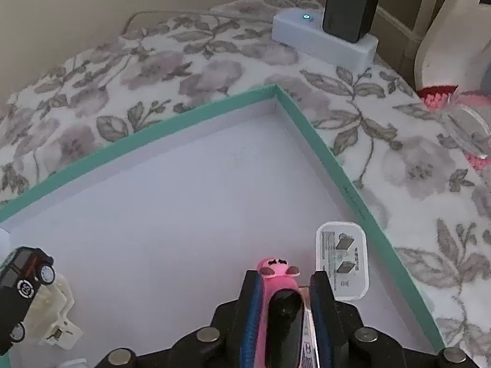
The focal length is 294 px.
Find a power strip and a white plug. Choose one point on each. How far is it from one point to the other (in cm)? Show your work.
Power strip: at (320, 39), depth ≈ 27.3 cm
White plug: at (341, 262), depth ≈ 14.5 cm
Difference across the image ≈ 20.3 cm
Depth difference = 27.3 - 14.5 = 12.8 cm
Total distance = sqrt(difference across the image^2 + depth difference^2) = sqrt(20.3^2 + 12.8^2) = 24.0 cm
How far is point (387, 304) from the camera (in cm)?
17.5
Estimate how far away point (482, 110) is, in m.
0.266
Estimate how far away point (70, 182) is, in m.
0.195
